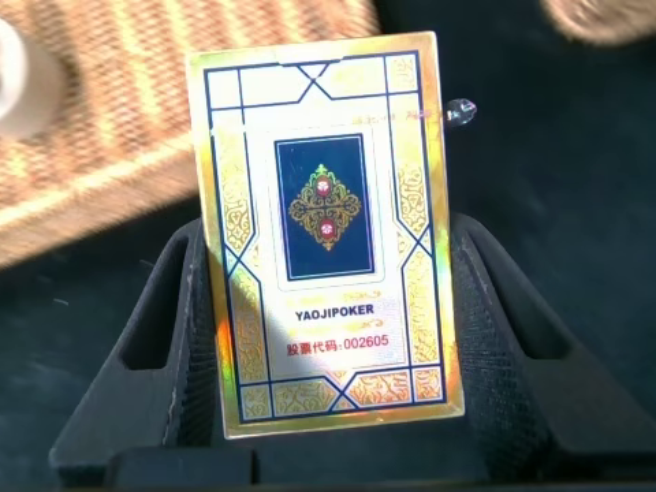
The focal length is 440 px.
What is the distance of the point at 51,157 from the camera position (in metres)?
0.243

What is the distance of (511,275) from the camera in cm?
9.5

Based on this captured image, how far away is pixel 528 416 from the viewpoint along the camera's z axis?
2.90 inches

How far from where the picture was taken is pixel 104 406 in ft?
0.222

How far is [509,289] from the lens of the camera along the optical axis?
93 millimetres

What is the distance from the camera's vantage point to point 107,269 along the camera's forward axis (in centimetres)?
24.4

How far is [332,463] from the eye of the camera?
0.753ft

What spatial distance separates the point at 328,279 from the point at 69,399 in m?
0.222

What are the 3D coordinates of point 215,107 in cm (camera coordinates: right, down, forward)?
(-2.6, -3.2, 10.0)

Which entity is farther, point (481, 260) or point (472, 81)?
point (472, 81)

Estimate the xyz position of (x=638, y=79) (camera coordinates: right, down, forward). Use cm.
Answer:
(14.7, -7.9, 22.2)

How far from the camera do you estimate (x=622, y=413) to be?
7.0cm

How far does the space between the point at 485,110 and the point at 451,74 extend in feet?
0.081

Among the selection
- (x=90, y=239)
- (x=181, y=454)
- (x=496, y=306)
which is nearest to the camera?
(x=181, y=454)

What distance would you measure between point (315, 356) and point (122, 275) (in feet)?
0.591

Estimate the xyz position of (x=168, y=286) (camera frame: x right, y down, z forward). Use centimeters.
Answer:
(-3.4, 0.9, 9.2)

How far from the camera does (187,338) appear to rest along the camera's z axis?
81 millimetres

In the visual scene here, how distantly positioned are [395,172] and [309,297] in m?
0.035

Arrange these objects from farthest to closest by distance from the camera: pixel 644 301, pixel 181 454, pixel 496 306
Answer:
pixel 644 301
pixel 496 306
pixel 181 454

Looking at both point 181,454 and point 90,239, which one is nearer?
point 181,454

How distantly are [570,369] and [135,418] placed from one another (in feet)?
0.233

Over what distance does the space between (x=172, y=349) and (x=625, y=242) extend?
0.222 metres
